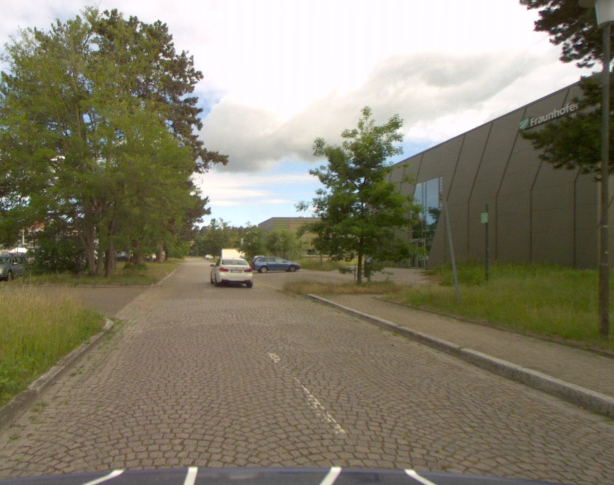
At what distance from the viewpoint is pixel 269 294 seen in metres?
17.9

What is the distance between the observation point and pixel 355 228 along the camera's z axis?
17.0 meters

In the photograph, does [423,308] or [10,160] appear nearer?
[423,308]

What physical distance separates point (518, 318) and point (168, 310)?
27.7 ft

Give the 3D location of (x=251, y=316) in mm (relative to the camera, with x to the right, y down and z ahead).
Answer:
(-1550, 1954, 11109)

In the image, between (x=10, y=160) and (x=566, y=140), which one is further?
(x=10, y=160)

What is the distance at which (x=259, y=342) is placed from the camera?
7993mm

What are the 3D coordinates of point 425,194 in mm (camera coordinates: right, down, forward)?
(9047, -3905, 39514)

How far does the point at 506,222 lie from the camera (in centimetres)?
3044

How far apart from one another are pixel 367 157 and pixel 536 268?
10.4 m

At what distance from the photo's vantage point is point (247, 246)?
1949 inches

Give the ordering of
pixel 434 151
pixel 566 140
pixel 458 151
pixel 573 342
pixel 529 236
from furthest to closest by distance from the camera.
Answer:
pixel 434 151 > pixel 458 151 > pixel 529 236 > pixel 566 140 > pixel 573 342

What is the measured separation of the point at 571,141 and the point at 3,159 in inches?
906

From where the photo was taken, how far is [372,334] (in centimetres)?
999

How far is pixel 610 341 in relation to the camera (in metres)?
7.81

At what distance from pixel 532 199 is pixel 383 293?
15526 mm

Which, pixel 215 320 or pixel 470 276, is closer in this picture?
pixel 215 320

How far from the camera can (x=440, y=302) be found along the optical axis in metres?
12.4

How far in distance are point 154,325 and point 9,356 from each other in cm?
489

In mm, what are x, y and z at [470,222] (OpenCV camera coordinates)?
(10575, -1292, 33673)

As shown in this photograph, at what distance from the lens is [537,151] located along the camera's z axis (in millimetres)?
13740

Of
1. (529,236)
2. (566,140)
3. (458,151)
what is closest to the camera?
(566,140)

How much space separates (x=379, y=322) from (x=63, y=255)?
1640cm
